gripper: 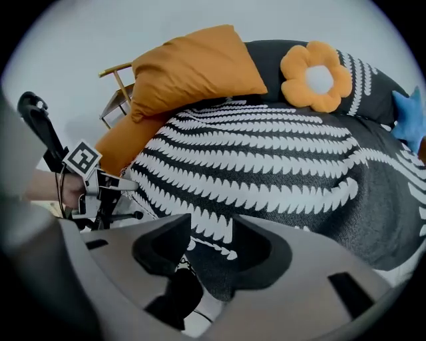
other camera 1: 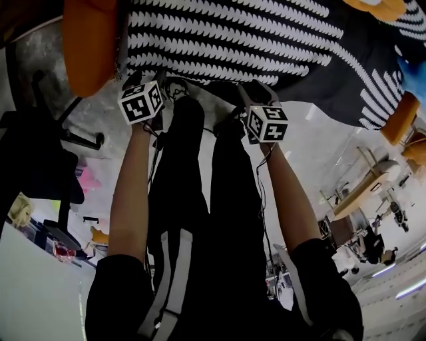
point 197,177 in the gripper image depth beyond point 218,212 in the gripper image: 0.049 m.
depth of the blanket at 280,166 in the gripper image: 0.155 m.
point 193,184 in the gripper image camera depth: 0.190 m.
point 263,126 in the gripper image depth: 0.237 m.
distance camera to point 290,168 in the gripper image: 0.146 m.
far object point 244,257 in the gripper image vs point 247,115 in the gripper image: Point 247,115 in the gripper image.
